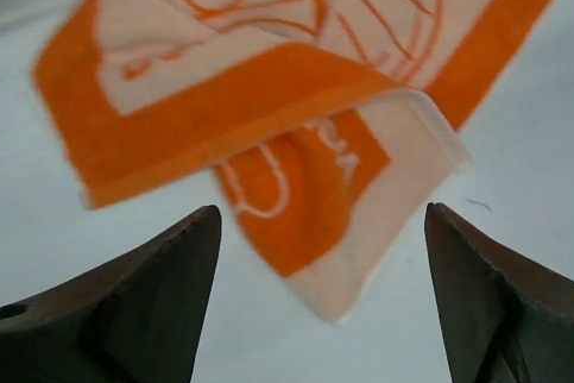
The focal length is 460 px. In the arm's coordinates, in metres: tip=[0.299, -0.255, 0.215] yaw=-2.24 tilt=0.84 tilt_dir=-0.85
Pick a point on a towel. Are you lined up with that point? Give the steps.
Towel: at (314, 67)
Spot straight below the gripper: (283, 161)
Offset right in the image ≈ 0.019 m
Offset up in the image ≈ 0.066 m
Image right, in the arm's axes = (cos(yaw), sin(yaw)) = (cos(-2.24), sin(-2.24)) = (-0.620, -0.784)
Image up, in the arm's axes = (-sin(yaw), cos(yaw)) = (0.784, -0.620)
Move = offset right × image right + offset up × image up = 0.019 × (-0.620, -0.784) + 0.066 × (0.784, -0.620) = (0.040, -0.056) m
Target = tip + move = (0.299, -0.255) + (0.040, -0.056) = (0.339, -0.311) m
Length of the move = √(0.040² + (-0.056)²) = 0.069 m
Lined up (within 0.02 m)? 0.069 ≥ 0.02, so no
